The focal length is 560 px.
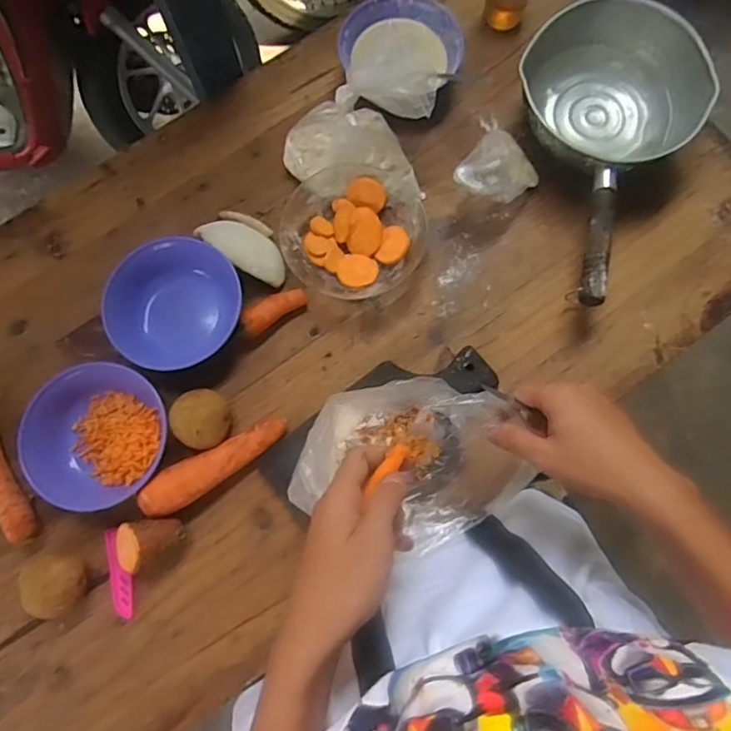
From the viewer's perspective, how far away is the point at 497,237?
68.6 cm

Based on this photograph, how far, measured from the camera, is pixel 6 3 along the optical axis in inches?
44.34

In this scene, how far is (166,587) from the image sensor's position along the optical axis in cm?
57.3

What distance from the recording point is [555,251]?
0.678 metres

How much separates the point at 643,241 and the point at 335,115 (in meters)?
0.405

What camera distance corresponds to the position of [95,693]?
55.3 cm

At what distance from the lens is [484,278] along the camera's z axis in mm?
669

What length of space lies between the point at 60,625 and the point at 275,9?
79.83 inches

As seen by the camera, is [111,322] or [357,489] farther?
[111,322]

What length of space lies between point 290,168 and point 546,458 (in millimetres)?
476

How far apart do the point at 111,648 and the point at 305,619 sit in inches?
13.83

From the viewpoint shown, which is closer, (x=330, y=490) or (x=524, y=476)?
(x=330, y=490)

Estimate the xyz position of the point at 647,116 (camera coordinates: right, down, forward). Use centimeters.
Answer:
(36.5, -32.2, 72.2)

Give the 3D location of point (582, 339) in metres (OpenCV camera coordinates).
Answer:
(0.255, -0.031, 0.656)

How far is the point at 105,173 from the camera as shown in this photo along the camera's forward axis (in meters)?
0.730

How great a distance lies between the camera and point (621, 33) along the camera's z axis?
72.1 cm

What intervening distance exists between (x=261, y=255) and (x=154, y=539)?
0.326 m

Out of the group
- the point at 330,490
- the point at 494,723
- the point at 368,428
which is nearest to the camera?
the point at 494,723

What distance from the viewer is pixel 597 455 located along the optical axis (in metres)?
0.394

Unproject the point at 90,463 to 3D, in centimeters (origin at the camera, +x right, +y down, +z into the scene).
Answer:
(-30.2, 10.7, 61.2)

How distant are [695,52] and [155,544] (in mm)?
825

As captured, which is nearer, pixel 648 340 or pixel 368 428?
pixel 368 428

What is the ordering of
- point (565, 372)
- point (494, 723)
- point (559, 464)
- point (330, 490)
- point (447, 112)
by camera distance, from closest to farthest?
point (494, 723) < point (330, 490) < point (559, 464) < point (565, 372) < point (447, 112)
